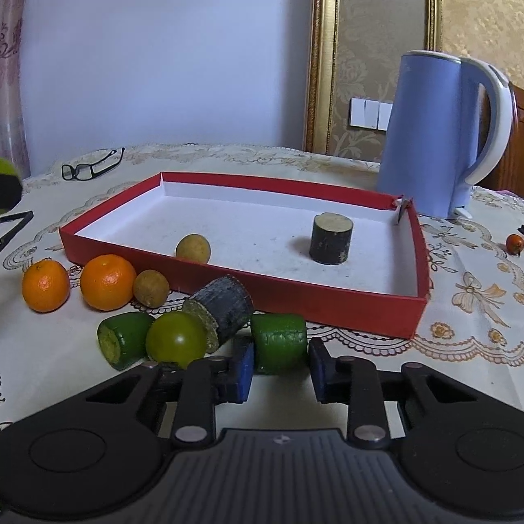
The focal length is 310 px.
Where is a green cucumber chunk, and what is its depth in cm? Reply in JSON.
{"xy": [279, 335], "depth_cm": 13.7}
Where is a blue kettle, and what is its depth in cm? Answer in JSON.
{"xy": [430, 164], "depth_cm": 34.5}
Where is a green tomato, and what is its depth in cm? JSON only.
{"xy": [177, 337], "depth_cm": 14.6}
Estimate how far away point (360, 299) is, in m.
0.17
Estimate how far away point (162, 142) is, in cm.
95.3
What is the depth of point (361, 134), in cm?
84.3
